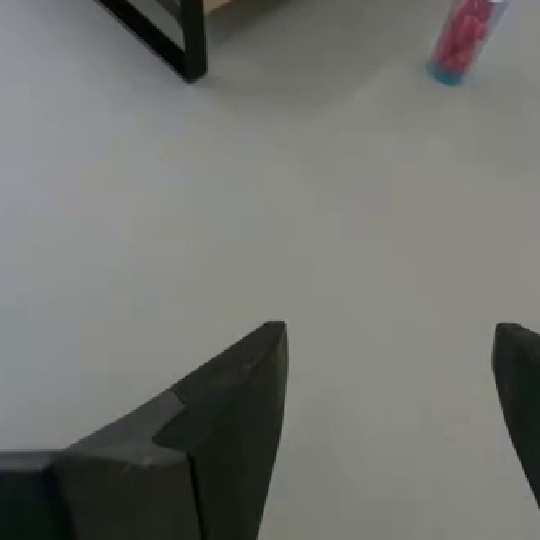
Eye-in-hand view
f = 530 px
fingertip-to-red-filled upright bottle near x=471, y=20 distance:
18.7 cm
